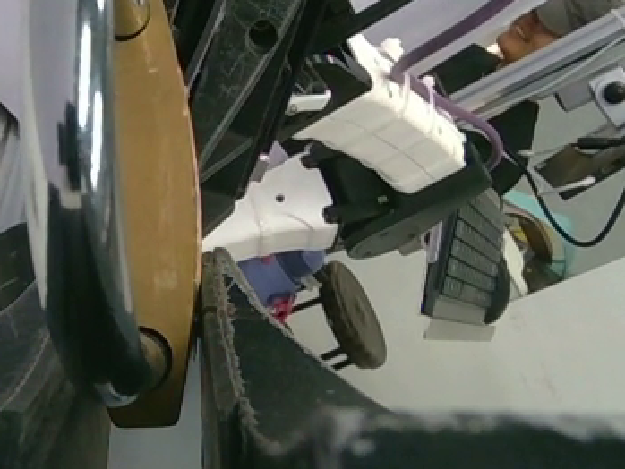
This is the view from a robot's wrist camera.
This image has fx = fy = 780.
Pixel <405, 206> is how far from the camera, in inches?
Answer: 22.4in
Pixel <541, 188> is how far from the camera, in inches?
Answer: 31.0in
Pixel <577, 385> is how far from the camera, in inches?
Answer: 108.7in
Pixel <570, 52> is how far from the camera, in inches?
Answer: 32.5in
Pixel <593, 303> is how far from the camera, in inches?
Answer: 112.6in
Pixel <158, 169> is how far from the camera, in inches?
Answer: 4.1in
